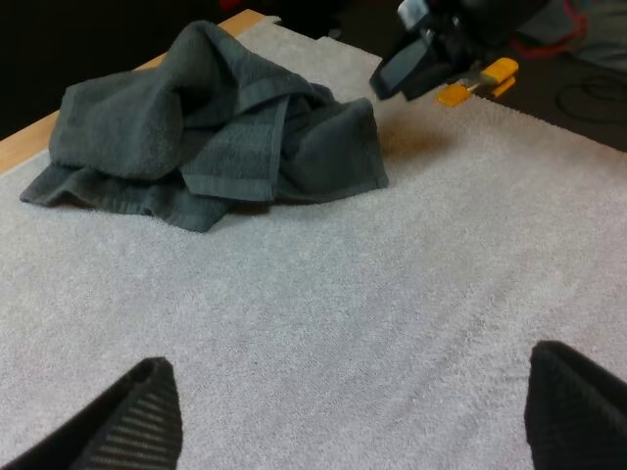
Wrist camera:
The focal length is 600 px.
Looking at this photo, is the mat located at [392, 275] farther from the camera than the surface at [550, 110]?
No.
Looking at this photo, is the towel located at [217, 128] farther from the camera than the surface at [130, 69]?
No.
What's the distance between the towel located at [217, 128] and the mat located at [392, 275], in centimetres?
It comes to 21.8 cm.
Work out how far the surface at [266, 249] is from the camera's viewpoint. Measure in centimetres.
The depth is 51.7 cm.
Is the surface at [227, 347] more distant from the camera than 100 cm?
No.
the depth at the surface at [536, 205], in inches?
I'd estimate 21.7 in.
